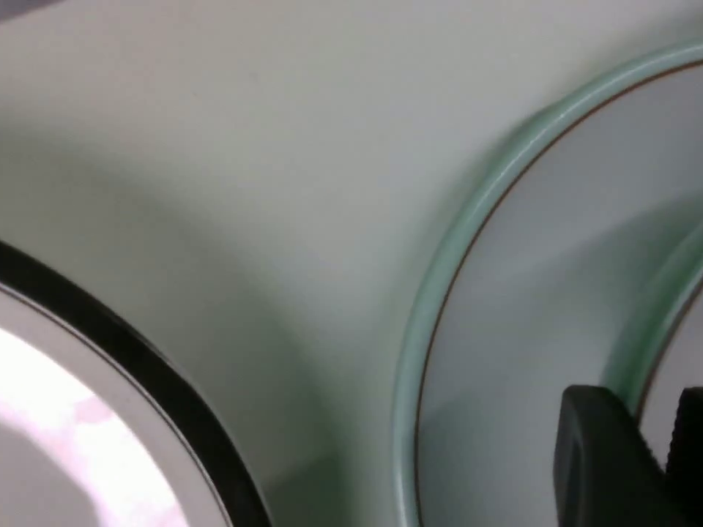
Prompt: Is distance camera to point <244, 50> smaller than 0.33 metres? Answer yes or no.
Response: yes

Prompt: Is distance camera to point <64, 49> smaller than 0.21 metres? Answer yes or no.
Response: yes

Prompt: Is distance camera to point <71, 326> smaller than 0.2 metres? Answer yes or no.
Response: yes

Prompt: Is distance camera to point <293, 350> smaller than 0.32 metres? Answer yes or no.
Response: yes

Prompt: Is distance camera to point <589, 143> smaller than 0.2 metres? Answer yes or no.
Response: yes

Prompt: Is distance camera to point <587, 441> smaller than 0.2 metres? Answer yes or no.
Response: yes

